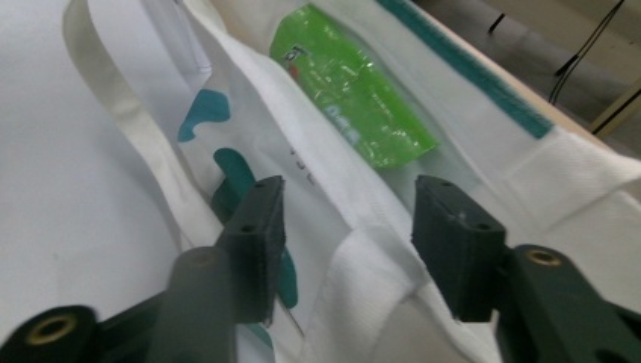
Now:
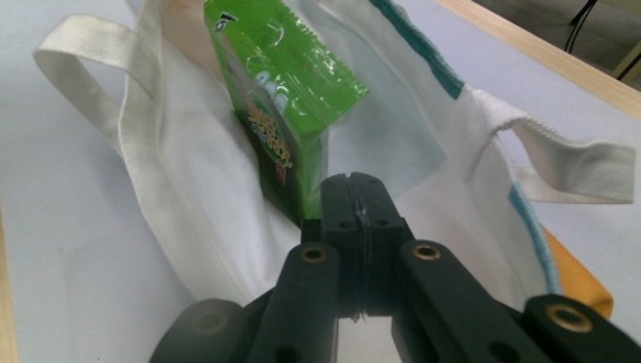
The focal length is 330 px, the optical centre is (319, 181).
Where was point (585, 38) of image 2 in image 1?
[568, 89]
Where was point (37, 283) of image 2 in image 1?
[27, 290]
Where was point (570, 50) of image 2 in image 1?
[555, 99]
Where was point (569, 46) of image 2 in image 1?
[554, 94]
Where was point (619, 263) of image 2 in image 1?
hidden
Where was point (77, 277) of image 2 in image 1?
[71, 287]
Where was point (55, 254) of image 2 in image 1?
[49, 261]
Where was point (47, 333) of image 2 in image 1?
hidden
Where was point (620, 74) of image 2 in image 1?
[597, 128]
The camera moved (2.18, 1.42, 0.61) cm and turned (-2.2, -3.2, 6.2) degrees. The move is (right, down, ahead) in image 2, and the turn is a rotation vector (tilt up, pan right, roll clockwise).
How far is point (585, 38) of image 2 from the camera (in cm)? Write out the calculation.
Match in image 1: (568, 89)
Lens distortion: small
Without the rotation = (568, 89) rotated by (2.2, 3.2, -6.2) degrees = (589, 42)
Disparity in x = 589 - 585 = 4 px, too small to triangulate
Depth by eye ≈ 138.4 cm
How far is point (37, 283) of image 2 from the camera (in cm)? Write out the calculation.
Match in image 1: (27, 290)
Lens distortion: small
Without the rotation = (27, 290) rotated by (2.2, 3.2, -6.2) degrees = (74, 300)
Disparity in x = 74 - 37 = 37 px
Pixels from centre = 74 - 319 = -245 px
Depth = (focal length · move right - pixels from centre · move ahead) / disparity = (330 · 2.18 - (-245) · 0.61) / 37 = (719.4 - (-149.45)) / 37 = 868.85 / 37 = 23.5 cm
